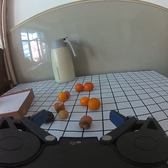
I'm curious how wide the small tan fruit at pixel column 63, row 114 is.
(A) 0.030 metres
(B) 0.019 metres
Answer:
A
